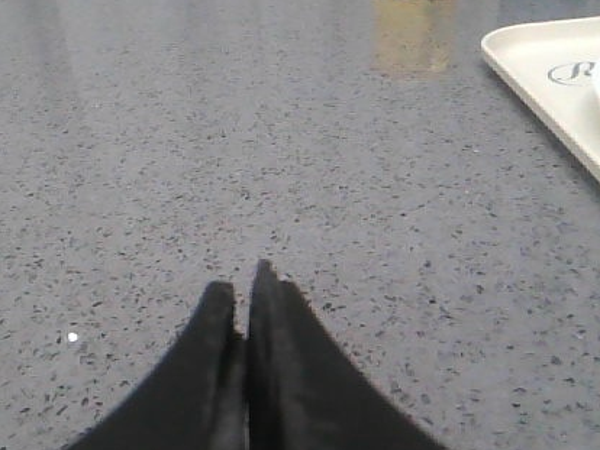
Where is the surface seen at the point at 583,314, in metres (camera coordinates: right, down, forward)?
(0.084, 0.026, 0.222)

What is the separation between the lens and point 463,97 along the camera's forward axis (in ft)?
1.222

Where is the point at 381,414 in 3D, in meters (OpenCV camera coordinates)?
(0.009, 0.020, 0.080)

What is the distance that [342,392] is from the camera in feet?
0.275

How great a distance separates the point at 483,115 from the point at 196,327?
0.277 m

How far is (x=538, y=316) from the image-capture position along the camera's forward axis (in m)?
0.223

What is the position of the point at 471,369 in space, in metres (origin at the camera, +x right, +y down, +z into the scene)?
(0.047, 0.040, 0.205)

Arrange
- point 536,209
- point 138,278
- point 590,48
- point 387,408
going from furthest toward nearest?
point 590,48, point 536,209, point 138,278, point 387,408

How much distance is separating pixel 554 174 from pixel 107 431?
0.848ft

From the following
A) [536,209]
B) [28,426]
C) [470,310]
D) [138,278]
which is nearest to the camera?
[28,426]

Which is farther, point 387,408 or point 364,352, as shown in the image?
point 364,352

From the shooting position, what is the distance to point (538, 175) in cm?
29.7

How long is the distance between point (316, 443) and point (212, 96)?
0.340m

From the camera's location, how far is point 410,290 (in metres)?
0.236

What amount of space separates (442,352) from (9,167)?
22.6 centimetres

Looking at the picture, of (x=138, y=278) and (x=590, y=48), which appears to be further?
(x=590, y=48)

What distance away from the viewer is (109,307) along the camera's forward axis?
235 mm

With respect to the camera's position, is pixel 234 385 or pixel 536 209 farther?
pixel 536 209

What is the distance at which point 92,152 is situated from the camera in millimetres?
339

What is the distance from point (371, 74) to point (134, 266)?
0.694ft

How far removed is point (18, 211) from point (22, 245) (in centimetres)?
2.8

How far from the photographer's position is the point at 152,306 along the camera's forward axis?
9.26 inches

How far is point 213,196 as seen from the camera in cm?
29.6
